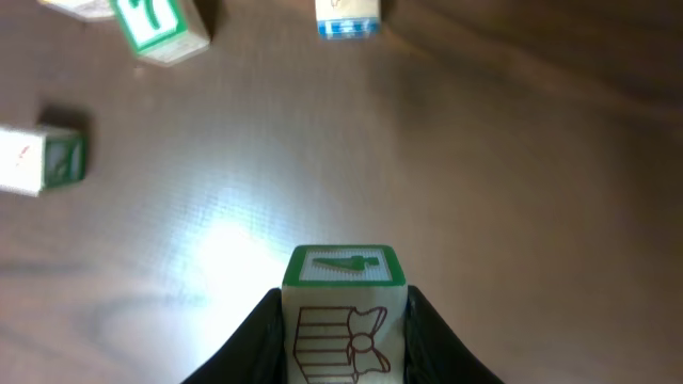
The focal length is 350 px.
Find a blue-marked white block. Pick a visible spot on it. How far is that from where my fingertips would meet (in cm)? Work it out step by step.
Where the fingertips would meet: at (337, 317), depth ~ 9.5 cm
Blue-marked white block: at (345, 19), depth ~ 16.2 cm
Forward = object depth - fingertip depth = 16.2 - 9.5 = 6.7 cm
Right of the fingertips ~ 0.3 cm
Down from the fingertips ~ -11.5 cm
Total distance = sqrt(forward**2 + right**2 + down**2) = sqrt(6.7**2 + 0.3**2 + (-11.5)**2) = 13.3 cm
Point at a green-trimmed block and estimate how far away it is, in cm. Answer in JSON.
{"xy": [44, 149], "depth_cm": 17.8}
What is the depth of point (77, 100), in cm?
20.0
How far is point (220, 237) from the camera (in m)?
0.217
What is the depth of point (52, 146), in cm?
18.3
